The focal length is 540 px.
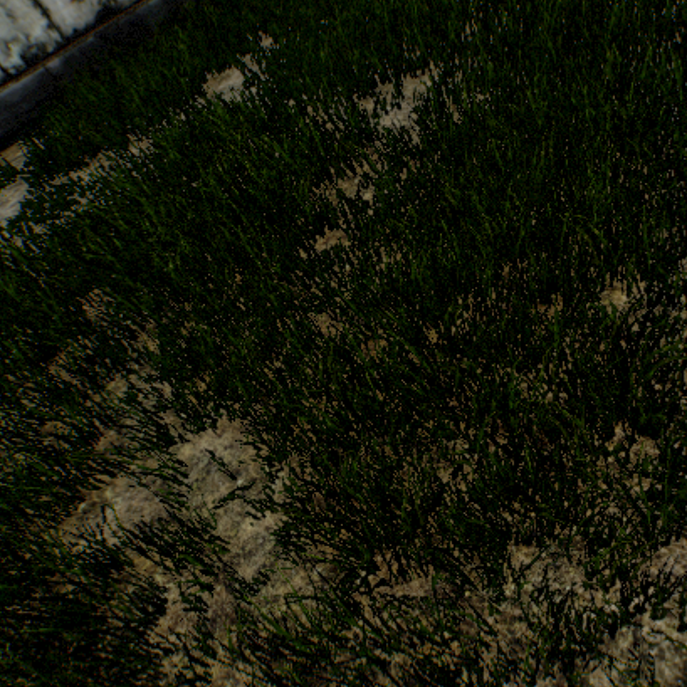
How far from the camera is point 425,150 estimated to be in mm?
5476

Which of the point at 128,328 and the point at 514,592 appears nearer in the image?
the point at 514,592

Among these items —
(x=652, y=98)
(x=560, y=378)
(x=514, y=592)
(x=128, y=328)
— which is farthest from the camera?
(x=128, y=328)

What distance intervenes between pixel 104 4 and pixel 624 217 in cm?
1158

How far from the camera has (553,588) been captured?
279 centimetres

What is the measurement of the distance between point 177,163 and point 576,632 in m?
7.32

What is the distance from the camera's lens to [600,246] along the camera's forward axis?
3823 mm

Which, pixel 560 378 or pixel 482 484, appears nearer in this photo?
pixel 482 484

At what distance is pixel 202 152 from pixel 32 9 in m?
6.12

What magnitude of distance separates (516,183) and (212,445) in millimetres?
3437

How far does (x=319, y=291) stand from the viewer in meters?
4.70

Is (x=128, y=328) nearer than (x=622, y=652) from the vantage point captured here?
No

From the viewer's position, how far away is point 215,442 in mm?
4476

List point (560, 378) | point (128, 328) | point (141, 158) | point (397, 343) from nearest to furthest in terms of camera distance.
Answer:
point (560, 378) < point (397, 343) < point (128, 328) < point (141, 158)

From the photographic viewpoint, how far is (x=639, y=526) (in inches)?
99.4

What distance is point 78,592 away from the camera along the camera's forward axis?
3765mm

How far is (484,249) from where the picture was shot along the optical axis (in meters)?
4.12

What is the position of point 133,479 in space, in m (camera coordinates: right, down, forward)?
(-1.53, 1.03, 4.28)

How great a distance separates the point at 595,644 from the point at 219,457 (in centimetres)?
277

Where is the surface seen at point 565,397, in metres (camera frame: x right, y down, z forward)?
(1.45, 0.35, 3.30)

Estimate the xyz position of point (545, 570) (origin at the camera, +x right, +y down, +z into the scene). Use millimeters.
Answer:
(1050, 1175, 2634)

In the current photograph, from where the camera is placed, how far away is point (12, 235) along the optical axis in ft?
27.3

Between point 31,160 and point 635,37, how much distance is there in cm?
912
